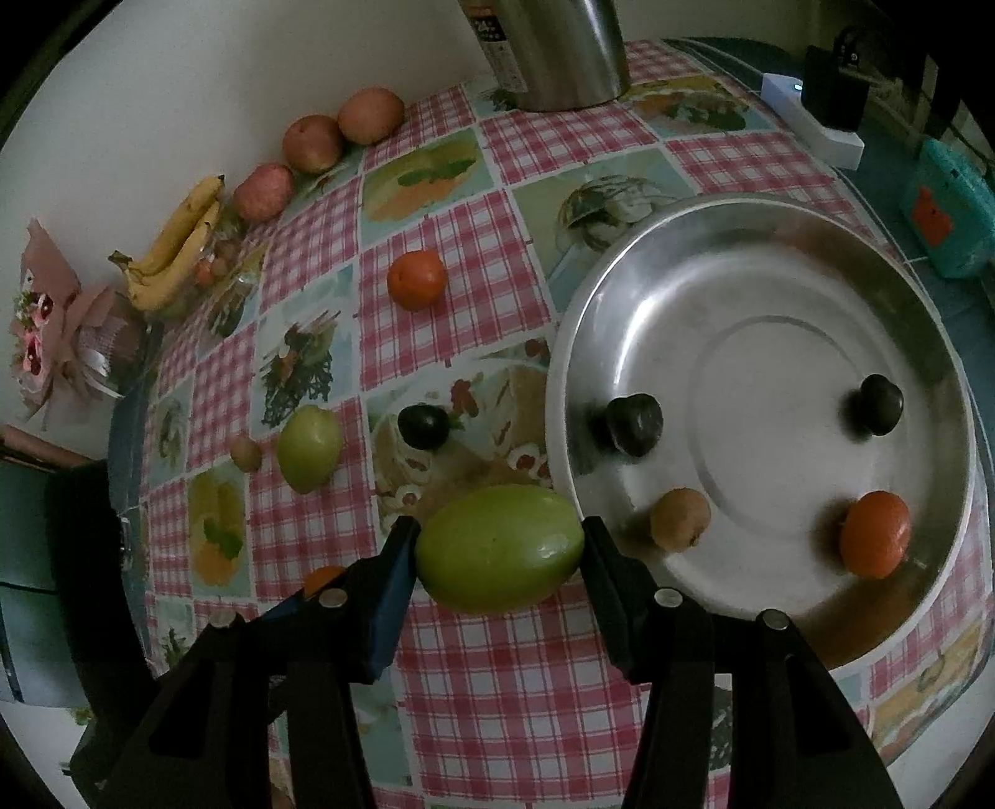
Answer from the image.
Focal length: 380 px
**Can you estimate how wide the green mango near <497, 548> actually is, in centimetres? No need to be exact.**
About 5 centimetres.

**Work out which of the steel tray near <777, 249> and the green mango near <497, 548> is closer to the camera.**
The green mango is closer to the camera.

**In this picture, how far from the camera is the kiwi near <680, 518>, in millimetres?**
About 131 millimetres from the camera.

